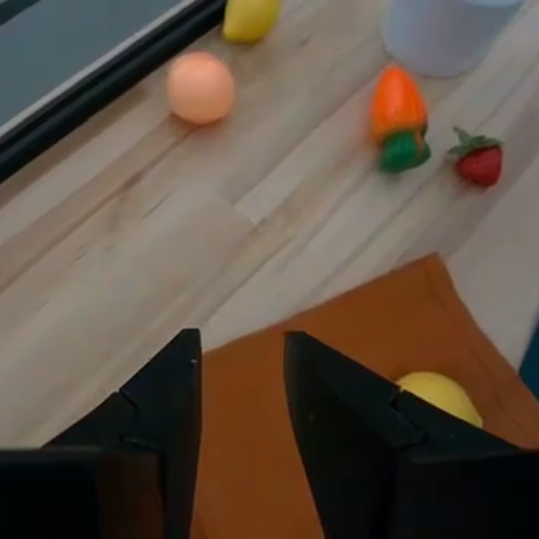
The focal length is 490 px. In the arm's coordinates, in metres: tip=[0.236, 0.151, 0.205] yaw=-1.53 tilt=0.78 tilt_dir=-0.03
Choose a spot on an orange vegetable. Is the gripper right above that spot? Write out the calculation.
Orange vegetable: at (399, 107)
Going straight down, the gripper lands at: (196, 445)
Error right in the image ≈ 0.152 m
Error up in the image ≈ 0.239 m
Image right, in the arm's axes = (cos(yaw), sin(yaw)) = (cos(-1.53), sin(-1.53)) = (0.041, -0.999)
Image up, in the arm's axes = (-sin(yaw), cos(yaw)) = (0.999, 0.041)
Move = error right × image right + error up × image up = 0.152 × (0.041, -0.999) + 0.239 × (0.999, 0.041) = (0.245, -0.142) m
New position = tip + move = (0.236, 0.151) + (0.245, -0.142) = (0.481, 0.009) m
Length of the move = √(0.245² + (-0.142)²) = 0.283 m
Lined up (within 0.02 m)? 0.283 ≥ 0.02, so no
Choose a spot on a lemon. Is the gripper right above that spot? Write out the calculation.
Lemon: at (442, 390)
Going straight down, the gripper lands at: (196, 445)
Error right in the image ≈ 0.147 m
Error up in the image ≈ 0.028 m
Image right, in the arm's axes = (cos(yaw), sin(yaw)) = (cos(-1.53), sin(-1.53)) = (0.041, -0.999)
Image up, in the arm's axes = (-sin(yaw), cos(yaw)) = (0.999, 0.041)
Move = error right × image right + error up × image up = 0.147 × (0.041, -0.999) + 0.028 × (0.999, 0.041) = (0.034, -0.146) m
New position = tip + move = (0.236, 0.151) + (0.034, -0.146) = (0.270, 0.005) m
Length of the move = √(0.034² + (-0.146)²) = 0.150 m
Lined up (within 0.02 m)? 0.150 ≥ 0.02, so no
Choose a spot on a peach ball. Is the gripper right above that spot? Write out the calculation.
Peach ball: at (199, 74)
Going straight down, the gripper lands at: (196, 445)
Error right in the image ≈ 0.000 m
Error up in the image ≈ 0.251 m
Image right, in the arm's axes = (cos(yaw), sin(yaw)) = (cos(-1.53), sin(-1.53)) = (0.041, -0.999)
Image up, in the arm's axes = (-sin(yaw), cos(yaw)) = (0.999, 0.041)
Move = error right × image right + error up × image up = 0.000 × (0.041, -0.999) + 0.251 × (0.999, 0.041) = (0.251, 0.010) m
New position = tip + move = (0.236, 0.151) + (0.251, 0.010) = (0.487, 0.161) m
Length of the move = √(0.251² + 0.010²) = 0.251 m
Lined up (within 0.02 m)? 0.251 ≥ 0.02, so no
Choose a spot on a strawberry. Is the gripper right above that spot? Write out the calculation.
Strawberry: at (478, 151)
Going straight down, the gripper lands at: (196, 445)
Error right in the image ≈ 0.215 m
Error up in the image ≈ 0.208 m
Image right, in the arm's axes = (cos(yaw), sin(yaw)) = (cos(-1.53), sin(-1.53)) = (0.041, -0.999)
Image up, in the arm's axes = (-sin(yaw), cos(yaw)) = (0.999, 0.041)
Move = error right × image right + error up × image up = 0.215 × (0.041, -0.999) + 0.208 × (0.999, 0.041) = (0.217, -0.206) m
New position = tip + move = (0.236, 0.151) + (0.217, -0.206) = (0.453, -0.055) m
Length of the move = √(0.217² + (-0.206)²) = 0.299 m
Lined up (within 0.02 m)? 0.299 ≥ 0.02, so no
